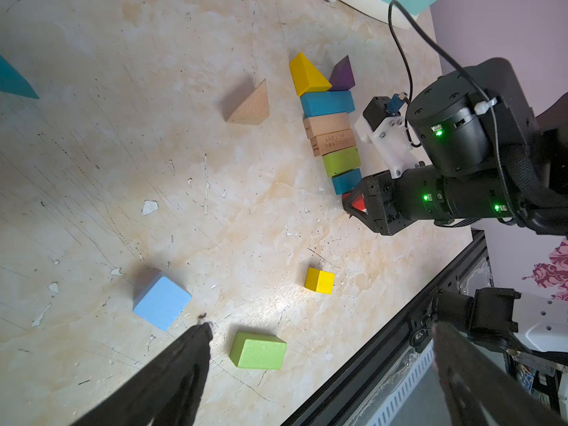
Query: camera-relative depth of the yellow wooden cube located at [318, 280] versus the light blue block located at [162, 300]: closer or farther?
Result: farther
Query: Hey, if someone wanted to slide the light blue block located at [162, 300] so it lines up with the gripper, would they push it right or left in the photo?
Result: right
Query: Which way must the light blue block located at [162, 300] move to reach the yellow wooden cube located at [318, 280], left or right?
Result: right
